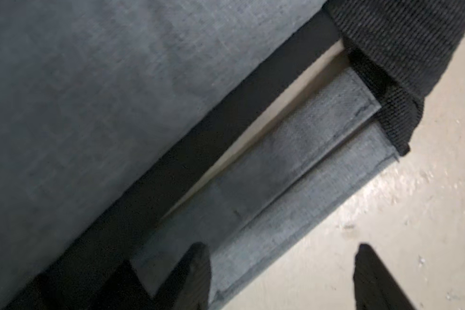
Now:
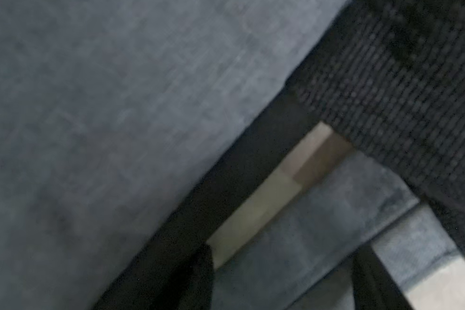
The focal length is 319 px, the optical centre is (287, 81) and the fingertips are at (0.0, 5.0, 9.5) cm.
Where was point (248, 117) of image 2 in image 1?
[299, 22]
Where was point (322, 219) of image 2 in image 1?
[313, 125]
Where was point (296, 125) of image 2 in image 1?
[324, 37]
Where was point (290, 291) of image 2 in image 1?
[282, 183]
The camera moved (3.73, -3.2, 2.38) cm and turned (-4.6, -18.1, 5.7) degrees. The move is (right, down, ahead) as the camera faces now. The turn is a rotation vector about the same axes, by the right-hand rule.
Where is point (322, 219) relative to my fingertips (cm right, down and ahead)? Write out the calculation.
In image 1: (313, 125)
Lens distortion: small
Corrected for the turn = (313, 125) rotated by (4.6, 18.1, -5.7) degrees = (423, 93)
Disparity in y = 93 - 219 = -126 px
Pixels from centre = 93 - 81 = 12 px
Depth = (focal length · move down - pixels from centre · move ahead) / disparity = (319 · (-3.2) - 12 · 2.38) / (-126) = (-1020.8 - 28.56) / (-126) = -1049.36 / (-126) = 8.3 cm
Right of the camera ≈ 0.9 cm
Down from the camera ≈ 3.4 cm
From the fingertips = (right, down, depth) - fingertips = (0.9, 3.4, 8.3) - (0.0, 5.0, 9.5) = (0.9, -1.6, -1.2) cm
Between the fingers? no
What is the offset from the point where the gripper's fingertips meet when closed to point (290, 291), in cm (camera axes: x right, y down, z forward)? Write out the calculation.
In image 1: (282, 183)
Lens distortion: small
Corrected for the turn = (282, 183) rotated by (4.6, 18.1, -5.7) degrees = (394, 155)
Disparity in y = 155 - 291 = -136 px
Pixels from centre = 155 - 81 = 74 px
Depth = (focal length · move down - pixels from centre · move ahead) / disparity = (319 · (-3.2) - 74 · 2.38) / (-136) = (-1020.8 - 176.12) / (-136) = -1196.92 / (-136) = 8.8 cm
Right of the camera ≈ 0.1 cm
Down from the camera ≈ 5.4 cm
From the fingertips = (right, down, depth) - fingertips = (0.1, 5.4, 8.8) - (0.0, 5.0, 9.5) = (0.1, 0.4, -0.7) cm
Between the fingers? yes
